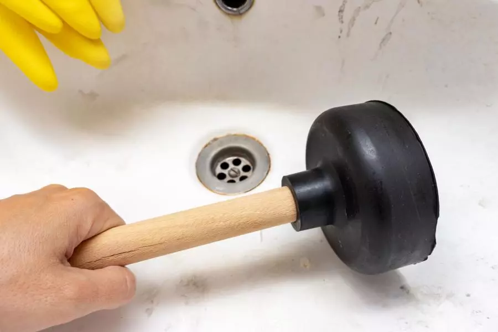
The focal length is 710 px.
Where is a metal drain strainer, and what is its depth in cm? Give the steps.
Position in the image: (232, 164)
Edge pixels: (196, 170), (269, 158)
Size in pixels = sqrt((269 - 196)**2 + (170 - 158)**2) = 74 px
True size ~ 7.6 cm
Distance from the camera = focal length * true size / size in pixels = 710 * 7.6 / 74 = 72.9 cm
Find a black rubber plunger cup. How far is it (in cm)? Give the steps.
Position in the image: (368, 187)
Edge pixels: (338, 108), (397, 267)
Size in pixels = sqrt((397 - 338)**2 + (267 - 108)**2) = 170 px
True size ~ 12.8 cm
Distance from the camera = focal length * true size / size in pixels = 710 * 12.8 / 170 = 53.5 cm
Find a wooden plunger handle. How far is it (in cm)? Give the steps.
Position in the image: (185, 230)
Edge pixels: (69, 260), (293, 202)
Size in pixels = sqrt((293 - 69)**2 + (260 - 202)**2) = 231 px
True size ~ 18.1 cm
Distance from the camera = focal length * true size / size in pixels = 710 * 18.1 / 231 = 55.6 cm
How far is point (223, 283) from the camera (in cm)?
62.4
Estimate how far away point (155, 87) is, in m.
0.742
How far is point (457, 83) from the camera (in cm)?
67.5
